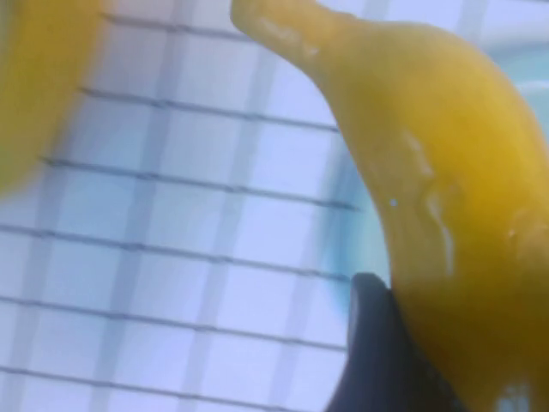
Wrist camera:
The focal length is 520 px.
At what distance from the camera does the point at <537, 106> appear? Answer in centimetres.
about 26.6 cm
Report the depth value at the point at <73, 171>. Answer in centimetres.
about 27.8 cm
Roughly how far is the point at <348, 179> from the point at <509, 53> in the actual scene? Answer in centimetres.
about 10.1 cm
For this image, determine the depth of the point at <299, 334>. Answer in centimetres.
about 28.1 cm
